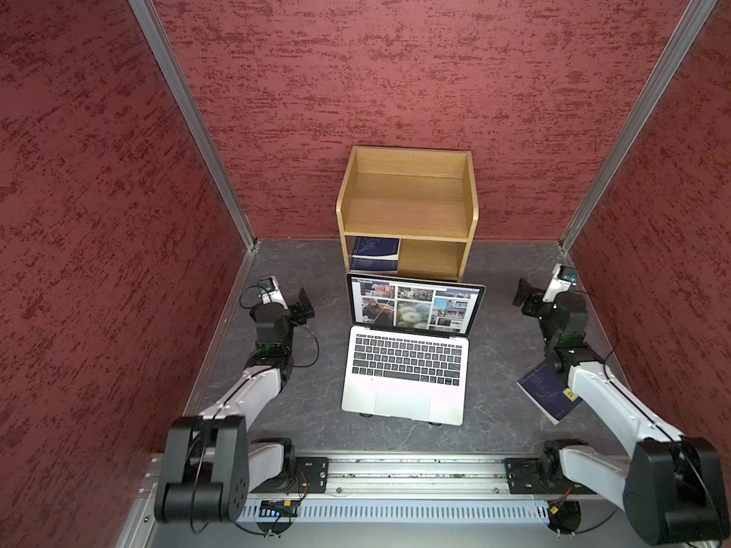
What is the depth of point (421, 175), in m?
0.946
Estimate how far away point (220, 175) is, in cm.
102.1
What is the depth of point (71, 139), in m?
0.575
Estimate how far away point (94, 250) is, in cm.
62.1
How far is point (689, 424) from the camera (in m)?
0.756
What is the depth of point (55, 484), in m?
0.550
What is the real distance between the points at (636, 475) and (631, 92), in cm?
90.2
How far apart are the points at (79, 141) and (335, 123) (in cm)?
54.8
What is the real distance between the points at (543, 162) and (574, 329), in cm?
59.9
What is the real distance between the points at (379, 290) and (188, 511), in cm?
47.6
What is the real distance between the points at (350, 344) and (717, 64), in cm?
101.9
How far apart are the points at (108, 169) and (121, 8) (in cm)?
34.2
